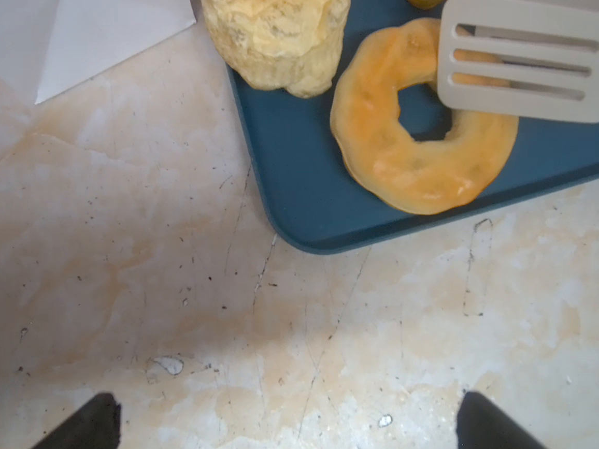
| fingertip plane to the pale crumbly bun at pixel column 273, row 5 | 137 millimetres |
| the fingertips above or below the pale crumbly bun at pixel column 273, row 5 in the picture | below |
